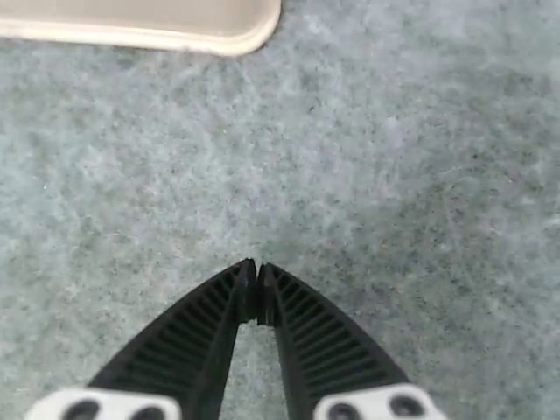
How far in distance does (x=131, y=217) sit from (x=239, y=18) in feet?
0.27

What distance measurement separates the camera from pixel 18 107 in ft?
0.48

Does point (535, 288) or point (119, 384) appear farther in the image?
point (535, 288)

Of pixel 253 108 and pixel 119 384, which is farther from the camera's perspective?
pixel 253 108

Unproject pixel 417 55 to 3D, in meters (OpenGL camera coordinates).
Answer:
(0.049, 0.058, -0.147)

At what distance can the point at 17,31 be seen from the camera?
0.15 metres

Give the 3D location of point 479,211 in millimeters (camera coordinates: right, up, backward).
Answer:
(69, 0, -142)

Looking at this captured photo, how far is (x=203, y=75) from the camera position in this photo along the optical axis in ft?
0.48

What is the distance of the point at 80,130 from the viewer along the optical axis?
5.77 inches

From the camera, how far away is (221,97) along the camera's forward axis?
147 millimetres

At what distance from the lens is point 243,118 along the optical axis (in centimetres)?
14.6

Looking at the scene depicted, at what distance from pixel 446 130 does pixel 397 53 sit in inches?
1.34

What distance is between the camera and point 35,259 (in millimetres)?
142

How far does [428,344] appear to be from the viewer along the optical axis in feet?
0.45

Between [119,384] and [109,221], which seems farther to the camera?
[109,221]

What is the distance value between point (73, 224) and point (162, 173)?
37mm

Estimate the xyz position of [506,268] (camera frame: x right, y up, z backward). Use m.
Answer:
(0.077, -0.020, -0.140)

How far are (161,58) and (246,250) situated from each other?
0.08m

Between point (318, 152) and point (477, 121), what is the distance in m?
0.06

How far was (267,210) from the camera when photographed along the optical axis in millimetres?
143
